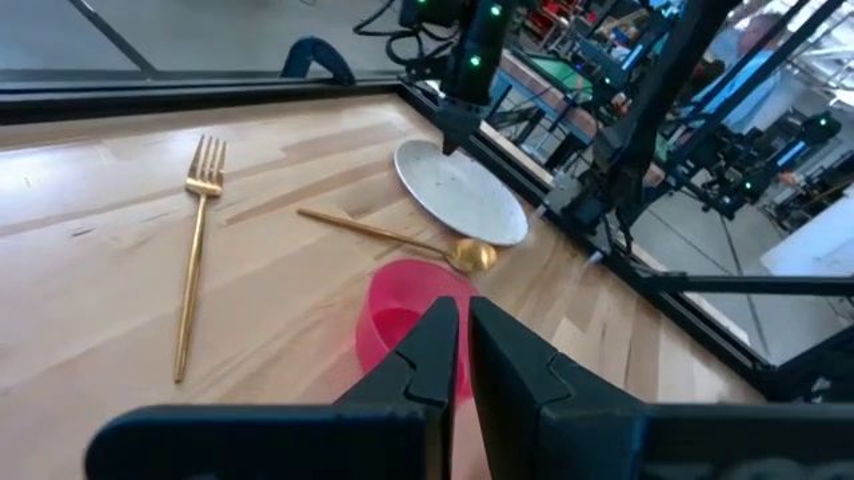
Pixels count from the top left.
How far are you from the gold spoon? Measure from the fingertips. 360 mm
Would you say the gold fork is less than 200 mm from the gripper's fingertips? (Y/N) N
